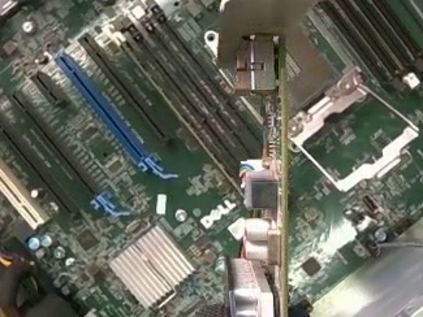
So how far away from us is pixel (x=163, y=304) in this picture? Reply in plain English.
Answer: The distance from the camera to pixel (x=163, y=304) is 357 millimeters.
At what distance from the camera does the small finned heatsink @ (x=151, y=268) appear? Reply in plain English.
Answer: Looking through the camera, the small finned heatsink @ (x=151, y=268) is about 350 millimeters away.
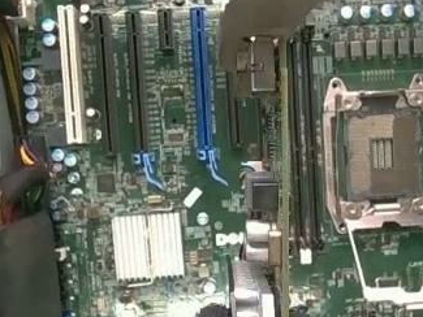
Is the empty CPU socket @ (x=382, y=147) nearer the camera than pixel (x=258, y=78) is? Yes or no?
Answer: no
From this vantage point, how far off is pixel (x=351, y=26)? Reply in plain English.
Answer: In this image, the depth of pixel (x=351, y=26) is roughly 333 millimeters.
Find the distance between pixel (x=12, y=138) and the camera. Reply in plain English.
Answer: From where the picture was taken, pixel (x=12, y=138) is about 328 millimeters away.
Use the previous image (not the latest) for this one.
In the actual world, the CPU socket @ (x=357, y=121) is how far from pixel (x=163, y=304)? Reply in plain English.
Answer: A string stretched from the CPU socket @ (x=357, y=121) to pixel (x=163, y=304) would measure 186 millimeters.
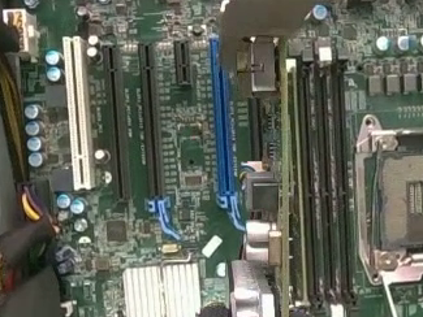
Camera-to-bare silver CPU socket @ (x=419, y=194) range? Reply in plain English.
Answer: From the viewpoint of this photo, the bare silver CPU socket @ (x=419, y=194) is 304 millimeters away.
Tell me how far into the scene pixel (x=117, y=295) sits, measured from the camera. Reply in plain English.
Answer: In this image, the depth of pixel (x=117, y=295) is roughly 306 millimeters.
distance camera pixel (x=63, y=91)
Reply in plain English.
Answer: The distance from the camera to pixel (x=63, y=91) is 297 millimeters.
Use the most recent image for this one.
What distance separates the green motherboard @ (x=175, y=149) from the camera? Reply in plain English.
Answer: As far as I can tell, the green motherboard @ (x=175, y=149) is 303 millimeters from the camera.
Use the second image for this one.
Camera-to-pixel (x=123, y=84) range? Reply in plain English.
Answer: Pixel (x=123, y=84) sits 334 millimeters from the camera.
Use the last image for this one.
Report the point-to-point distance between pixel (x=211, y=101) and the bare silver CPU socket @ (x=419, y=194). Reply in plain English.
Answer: The actual distance between pixel (x=211, y=101) and the bare silver CPU socket @ (x=419, y=194) is close to 137 millimeters.
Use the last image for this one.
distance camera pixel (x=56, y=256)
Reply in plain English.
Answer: The range from the camera to pixel (x=56, y=256) is 294 millimeters.
